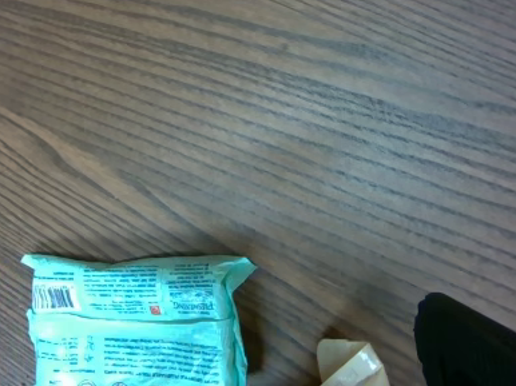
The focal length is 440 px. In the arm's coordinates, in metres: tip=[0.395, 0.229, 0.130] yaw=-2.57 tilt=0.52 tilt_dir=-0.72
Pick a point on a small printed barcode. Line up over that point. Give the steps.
Small printed barcode: at (54, 295)
Spot straight below the gripper: (250, 237)
Gap right in the image: about -0.102 m
Gap up in the image: about -0.032 m
Image right, in the arm's axes = (cos(yaw), sin(yaw)) = (cos(-2.57), sin(-2.57)) = (-0.841, -0.541)
Image up, in the arm's axes = (-sin(yaw), cos(yaw)) = (0.541, -0.841)
Move = gap right * image right + gap up * image up = -0.102 * (-0.841, -0.541) + (-0.032) * (0.541, -0.841) = (0.068, 0.082) m
Target = tip + move = (0.395, 0.229) + (0.068, 0.082) = (0.463, 0.311) m
Distance to move = sqrt(0.068^2 + 0.082^2) = 0.107 m
Lined up before the move (within 0.02 m)? 0.107 >= 0.02, so no
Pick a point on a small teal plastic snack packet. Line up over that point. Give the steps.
Small teal plastic snack packet: at (134, 321)
Spot straight below the gripper: (250, 237)
Gap right in the image: about -0.056 m
Gap up in the image: about -0.039 m
Image right, in the arm's axes = (cos(yaw), sin(yaw)) = (cos(-2.57), sin(-2.57)) = (-0.841, -0.541)
Image up, in the arm's axes = (-sin(yaw), cos(yaw)) = (0.541, -0.841)
Move = gap right * image right + gap up * image up = -0.056 * (-0.841, -0.541) + (-0.039) * (0.541, -0.841) = (0.026, 0.063) m
Target = tip + move = (0.395, 0.229) + (0.026, 0.063) = (0.421, 0.292) m
Distance to move = sqrt(0.026^2 + 0.063^2) = 0.068 m
Lined up before the move (within 0.02 m)? 0.068 >= 0.02, so no
